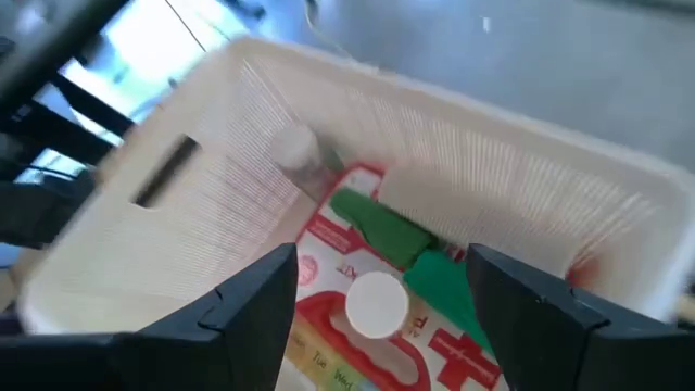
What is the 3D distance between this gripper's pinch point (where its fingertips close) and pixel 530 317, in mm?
44

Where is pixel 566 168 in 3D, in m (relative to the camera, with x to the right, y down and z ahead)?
(0.124, -0.014, 0.209)

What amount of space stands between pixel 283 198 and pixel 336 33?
5.675ft

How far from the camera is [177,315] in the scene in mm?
64

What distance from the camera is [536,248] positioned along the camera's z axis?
26.1 cm

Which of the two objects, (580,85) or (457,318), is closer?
(457,318)

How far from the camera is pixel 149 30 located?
267.9cm

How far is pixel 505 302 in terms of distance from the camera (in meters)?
0.084

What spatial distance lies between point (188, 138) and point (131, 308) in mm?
174

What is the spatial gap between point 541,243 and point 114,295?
37.7cm

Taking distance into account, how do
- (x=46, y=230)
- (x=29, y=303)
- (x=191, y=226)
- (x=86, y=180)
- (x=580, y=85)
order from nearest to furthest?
(x=29, y=303)
(x=191, y=226)
(x=46, y=230)
(x=86, y=180)
(x=580, y=85)

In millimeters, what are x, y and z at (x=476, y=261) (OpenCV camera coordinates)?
(33, 19, 98)

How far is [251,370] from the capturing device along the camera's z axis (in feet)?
0.231

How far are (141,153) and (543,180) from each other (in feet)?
1.126

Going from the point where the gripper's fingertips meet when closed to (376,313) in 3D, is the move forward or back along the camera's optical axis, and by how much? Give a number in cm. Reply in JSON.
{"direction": "forward", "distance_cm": 14.5}

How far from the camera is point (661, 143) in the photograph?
1.157 metres

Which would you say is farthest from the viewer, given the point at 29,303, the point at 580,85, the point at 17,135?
the point at 580,85

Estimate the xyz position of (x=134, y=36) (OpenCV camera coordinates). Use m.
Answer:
(-1.737, -1.223, 2.726)

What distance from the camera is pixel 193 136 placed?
0.361 meters

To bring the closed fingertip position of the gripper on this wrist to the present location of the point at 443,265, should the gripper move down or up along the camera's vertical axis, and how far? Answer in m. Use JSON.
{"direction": "down", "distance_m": 0.041}

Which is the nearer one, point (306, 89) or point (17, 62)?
point (306, 89)

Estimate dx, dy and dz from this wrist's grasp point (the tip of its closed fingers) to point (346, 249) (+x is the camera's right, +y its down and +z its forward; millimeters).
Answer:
(-20, 38, 247)

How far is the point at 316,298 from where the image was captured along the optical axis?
0.357m

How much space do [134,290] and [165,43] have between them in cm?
274.2

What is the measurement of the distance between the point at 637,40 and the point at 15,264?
1.975 m

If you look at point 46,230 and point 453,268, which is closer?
point 453,268

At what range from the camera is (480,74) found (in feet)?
4.968
